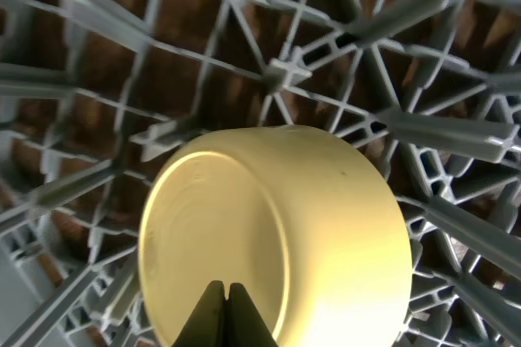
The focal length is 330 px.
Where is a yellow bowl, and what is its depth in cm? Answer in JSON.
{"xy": [272, 216], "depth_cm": 10.6}
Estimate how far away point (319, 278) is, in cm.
10.3
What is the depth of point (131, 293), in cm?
15.0
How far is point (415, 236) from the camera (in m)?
0.19
